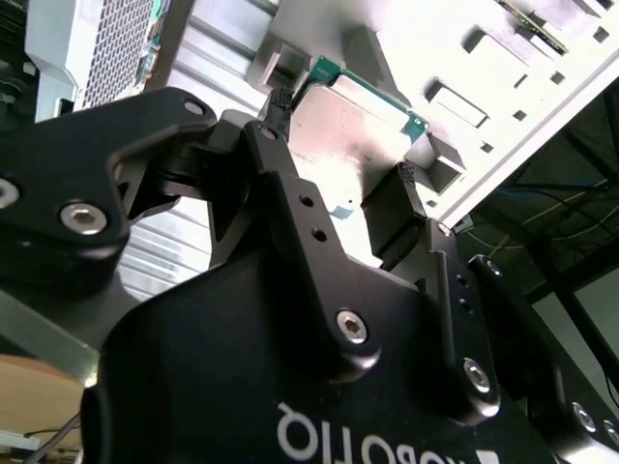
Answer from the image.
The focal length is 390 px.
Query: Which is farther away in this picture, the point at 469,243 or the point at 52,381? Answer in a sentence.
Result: Given the point at 469,243 and the point at 52,381, the farther one from the lens is the point at 469,243.
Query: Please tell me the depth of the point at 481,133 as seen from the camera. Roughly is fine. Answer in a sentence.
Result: Judging by eye, the point at 481,133 is 0.37 m from the camera.
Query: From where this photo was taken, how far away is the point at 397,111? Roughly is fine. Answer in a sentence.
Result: From the viewpoint of this photo, the point at 397,111 is 0.14 m away.
